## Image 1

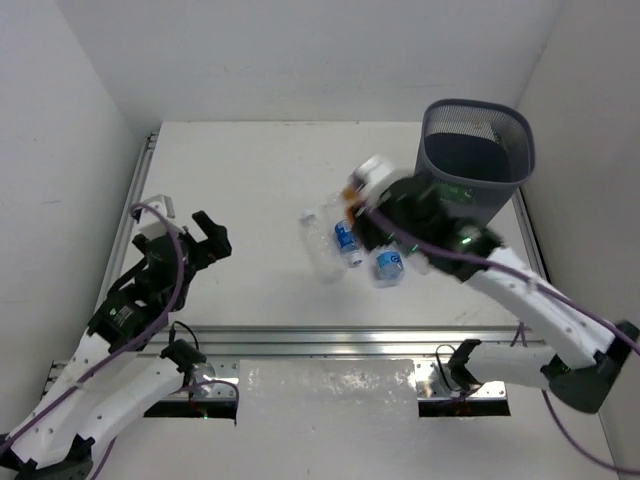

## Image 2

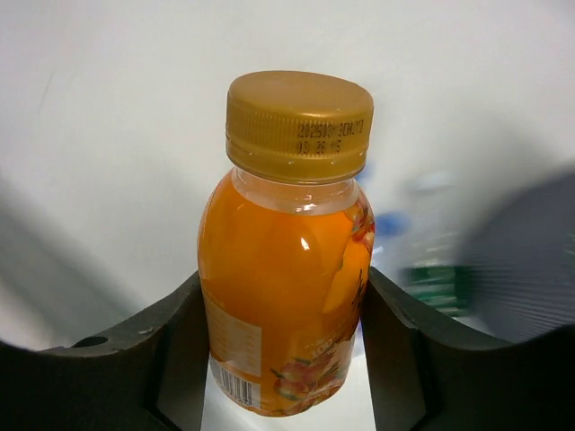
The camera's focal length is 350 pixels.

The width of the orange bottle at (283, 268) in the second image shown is 5.2 centimeters.
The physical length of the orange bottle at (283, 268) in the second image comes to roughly 11.3 centimeters.
